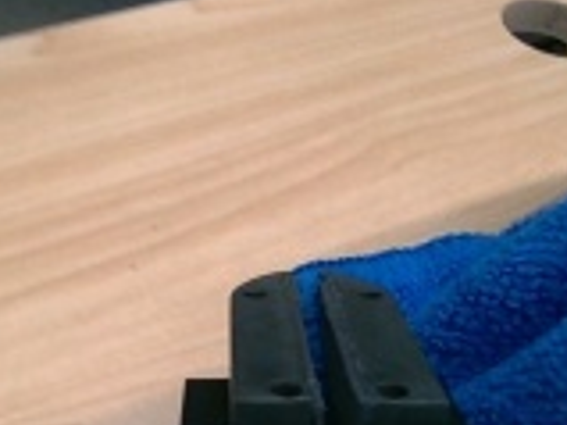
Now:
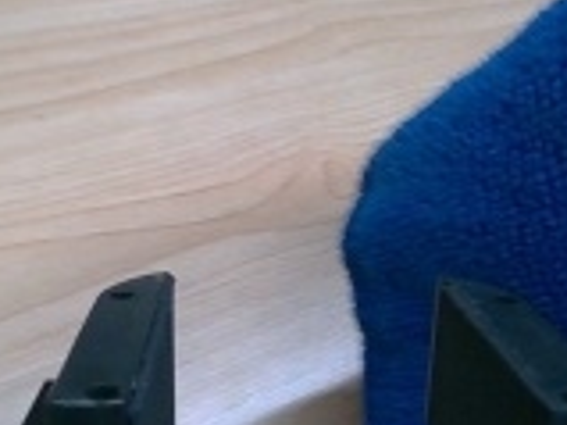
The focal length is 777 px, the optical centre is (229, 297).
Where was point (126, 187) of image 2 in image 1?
[212, 326]
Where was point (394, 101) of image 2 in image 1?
[446, 211]
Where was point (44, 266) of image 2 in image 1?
[149, 408]
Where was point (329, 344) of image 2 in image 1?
out of view
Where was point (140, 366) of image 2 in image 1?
on the gripper
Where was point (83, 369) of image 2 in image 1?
on the gripper
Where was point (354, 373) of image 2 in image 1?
out of view
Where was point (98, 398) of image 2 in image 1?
on the gripper
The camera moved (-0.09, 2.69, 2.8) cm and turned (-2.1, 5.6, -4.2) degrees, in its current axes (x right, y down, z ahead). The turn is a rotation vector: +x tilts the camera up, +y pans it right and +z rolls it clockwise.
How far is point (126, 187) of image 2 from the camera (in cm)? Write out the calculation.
In image 1: (212, 326)
Lens distortion: small
Without the rotation = (212, 326) rotated by (2.1, -5.6, 4.2) degrees = (135, 293)
Shift in y = 293 - 187 = 106 px
Pixels from centre = 293 - 297 = -4 px
Depth = (focal length * move down - pixels from centre * move ahead) / shift = (777 * 2.69 - (-4) * 2.8) / 106 = (2090.13 - (-11.2)) / 106 = 2101.33 / 106 = 19.8 cm
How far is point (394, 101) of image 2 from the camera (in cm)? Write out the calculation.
In image 1: (446, 211)
Lens distortion: small
Without the rotation = (446, 211) rotated by (2.1, -5.6, 4.2) degrees = (373, 197)
Shift in y = 197 - 101 = 96 px
Pixels from centre = 197 - 297 = -100 px
Depth = (focal length * move down - pixels from centre * move ahead) / shift = (777 * 2.69 - (-100) * 2.8) / 96 = (2090.13 - (-280)) / 96 = 2370.13 / 96 = 24.7 cm
